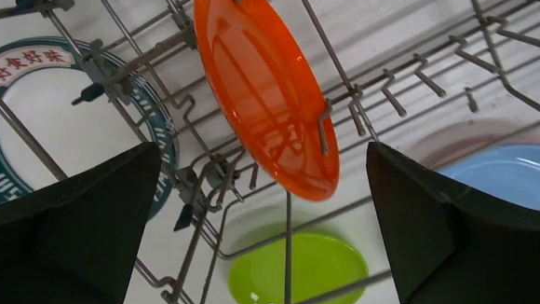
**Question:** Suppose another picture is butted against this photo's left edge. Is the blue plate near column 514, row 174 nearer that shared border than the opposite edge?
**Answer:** no

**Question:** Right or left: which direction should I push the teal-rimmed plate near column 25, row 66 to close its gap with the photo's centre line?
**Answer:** right

